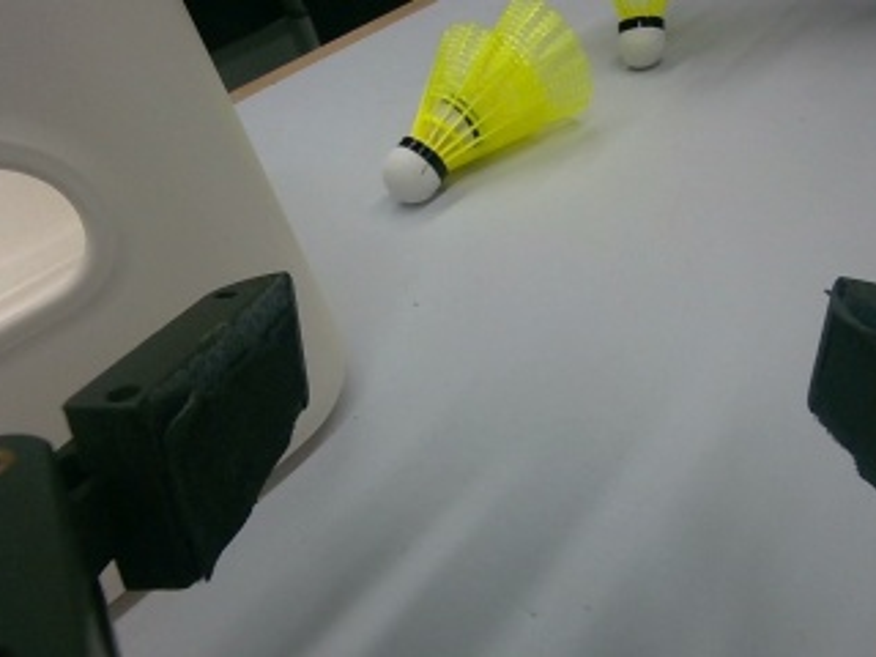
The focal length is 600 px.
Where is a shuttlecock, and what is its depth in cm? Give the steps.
Position in the image: (507, 86)
Edge pixels: (441, 42), (501, 146)
Span in the image = sqrt((501 - 441)**2 + (146 - 42)**2) = 120 px
Real span ~ 5.6 cm
Distance = focal length * real span / span in the image = 600 * 5.6 / 120 = 28.0 cm
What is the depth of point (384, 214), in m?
0.284
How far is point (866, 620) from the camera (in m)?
0.126
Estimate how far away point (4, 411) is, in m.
0.116
